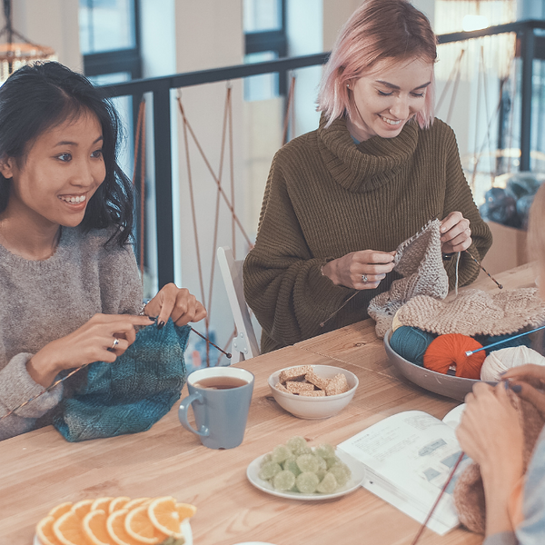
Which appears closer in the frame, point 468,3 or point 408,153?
point 408,153

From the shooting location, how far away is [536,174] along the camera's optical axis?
9.46ft

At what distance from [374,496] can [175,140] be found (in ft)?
10.9

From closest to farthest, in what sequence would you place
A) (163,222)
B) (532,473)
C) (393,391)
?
(532,473)
(393,391)
(163,222)

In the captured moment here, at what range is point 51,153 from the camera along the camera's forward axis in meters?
1.10

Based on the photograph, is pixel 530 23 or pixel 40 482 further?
pixel 530 23

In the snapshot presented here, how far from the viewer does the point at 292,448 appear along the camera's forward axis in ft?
2.68

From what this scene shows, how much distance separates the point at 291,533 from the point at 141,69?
149 inches

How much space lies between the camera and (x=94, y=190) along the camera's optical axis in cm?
121

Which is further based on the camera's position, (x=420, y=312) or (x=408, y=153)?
(x=408, y=153)

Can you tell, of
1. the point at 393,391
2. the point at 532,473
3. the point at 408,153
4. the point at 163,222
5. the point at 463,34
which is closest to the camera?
the point at 532,473

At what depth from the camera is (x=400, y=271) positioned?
1.36 metres

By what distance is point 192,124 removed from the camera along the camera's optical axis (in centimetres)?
400

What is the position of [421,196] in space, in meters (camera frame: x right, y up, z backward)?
(0.36, 0.18, -1.63)

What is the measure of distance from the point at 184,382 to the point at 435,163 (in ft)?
2.95

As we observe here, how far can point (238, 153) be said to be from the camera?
430 centimetres

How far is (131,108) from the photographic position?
4.19 meters

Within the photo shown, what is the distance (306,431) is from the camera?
3.09 feet

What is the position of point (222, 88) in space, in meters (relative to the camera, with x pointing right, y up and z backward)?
(-0.30, 1.11, -4.11)

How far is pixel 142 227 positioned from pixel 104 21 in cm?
232

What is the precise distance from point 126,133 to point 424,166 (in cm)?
72

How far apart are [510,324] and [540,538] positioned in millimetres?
534

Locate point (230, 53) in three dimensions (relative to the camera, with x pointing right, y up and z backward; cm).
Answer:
(-26, 133, -411)
